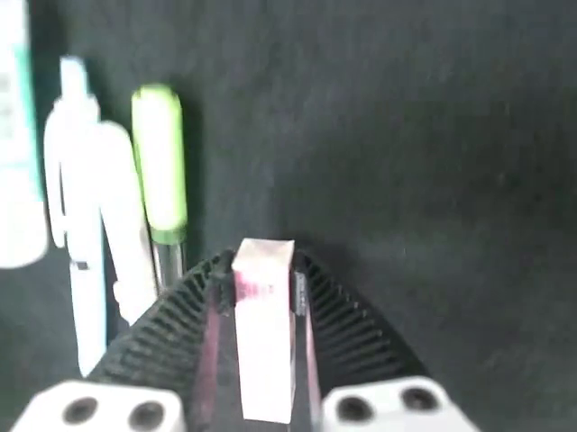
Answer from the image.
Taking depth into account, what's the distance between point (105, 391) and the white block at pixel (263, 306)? 5.9 cm
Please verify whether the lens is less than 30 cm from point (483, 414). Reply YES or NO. YES
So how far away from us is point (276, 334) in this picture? 13.4 cm
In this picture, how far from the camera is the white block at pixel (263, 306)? 12.9 cm
